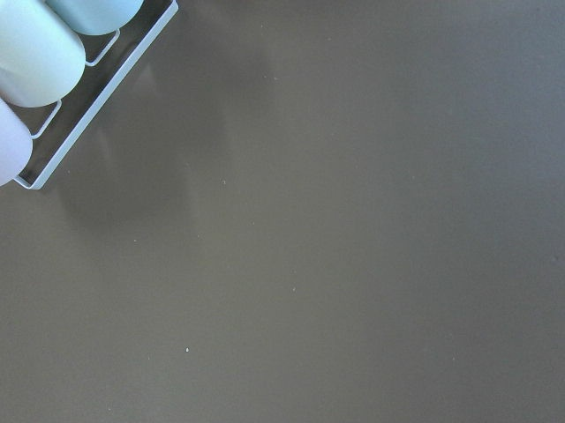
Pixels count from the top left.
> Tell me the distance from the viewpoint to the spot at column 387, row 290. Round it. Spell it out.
forty centimetres
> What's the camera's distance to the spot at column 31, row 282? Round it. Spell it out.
forty centimetres
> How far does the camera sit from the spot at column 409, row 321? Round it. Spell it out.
forty centimetres
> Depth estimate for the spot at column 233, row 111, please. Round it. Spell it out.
forty centimetres
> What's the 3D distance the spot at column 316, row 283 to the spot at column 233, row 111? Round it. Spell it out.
eighteen centimetres
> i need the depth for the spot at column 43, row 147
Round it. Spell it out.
thirty-nine centimetres
